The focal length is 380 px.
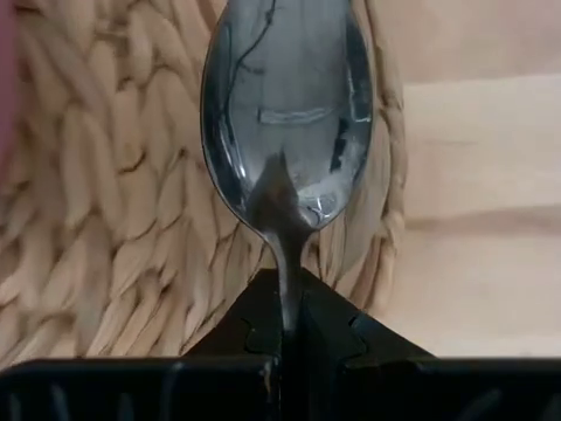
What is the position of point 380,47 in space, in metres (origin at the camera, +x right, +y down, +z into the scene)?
(0.033, -0.054, 0.127)

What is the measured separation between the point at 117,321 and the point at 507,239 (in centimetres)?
14.3

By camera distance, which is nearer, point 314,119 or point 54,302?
point 314,119

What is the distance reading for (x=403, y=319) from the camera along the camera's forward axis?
0.469 feet

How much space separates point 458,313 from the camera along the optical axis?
0.471ft

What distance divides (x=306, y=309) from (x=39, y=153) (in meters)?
0.105

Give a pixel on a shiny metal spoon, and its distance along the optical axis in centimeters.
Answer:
(288, 111), 9.6 centimeters

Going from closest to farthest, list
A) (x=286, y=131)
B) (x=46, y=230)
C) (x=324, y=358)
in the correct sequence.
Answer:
(x=324, y=358) < (x=286, y=131) < (x=46, y=230)

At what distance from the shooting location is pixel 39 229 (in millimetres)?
126

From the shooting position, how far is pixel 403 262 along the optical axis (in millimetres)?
140

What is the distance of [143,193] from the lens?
12.6cm

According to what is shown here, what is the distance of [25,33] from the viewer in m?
0.118

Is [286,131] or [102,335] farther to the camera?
[102,335]

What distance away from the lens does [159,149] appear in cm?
12.4

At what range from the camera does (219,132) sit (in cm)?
9.6

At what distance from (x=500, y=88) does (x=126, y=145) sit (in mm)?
128

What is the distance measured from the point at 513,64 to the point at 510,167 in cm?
3.5

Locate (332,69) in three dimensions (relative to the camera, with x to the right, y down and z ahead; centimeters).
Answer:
(1.3, -3.6, 9.8)
